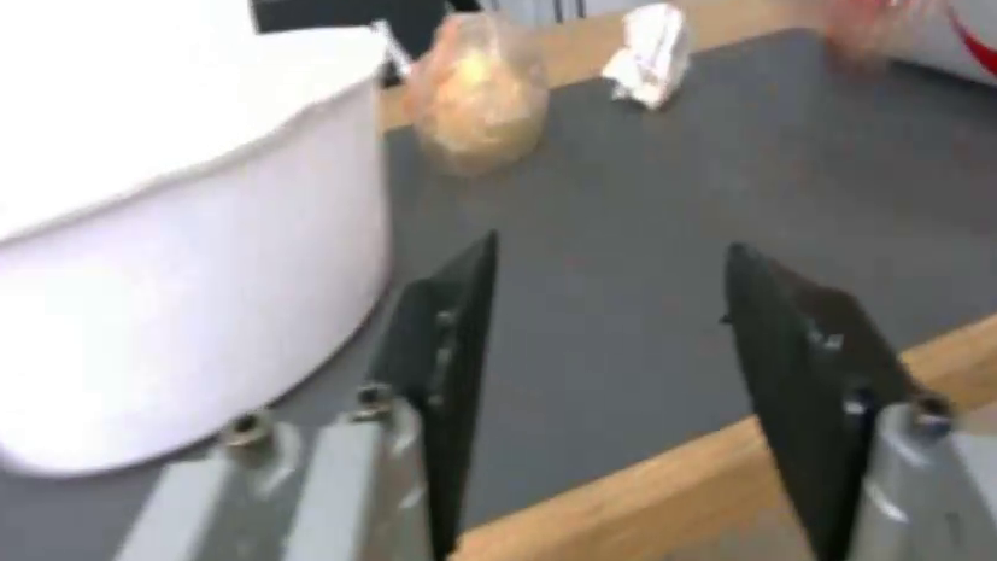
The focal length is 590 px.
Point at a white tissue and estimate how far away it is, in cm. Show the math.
Pixel: (647, 70)
Edges: (626, 44), (686, 69)
Span in the image = sqrt((686 - 626)^2 + (69 - 44)^2) = 65 px
True span ≈ 5.5 cm
Distance = focal length * true span / span in the image = 590 * 5.5 / 65 = 49.9 cm
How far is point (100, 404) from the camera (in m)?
0.201
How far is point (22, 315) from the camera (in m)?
0.177
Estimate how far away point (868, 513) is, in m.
0.081
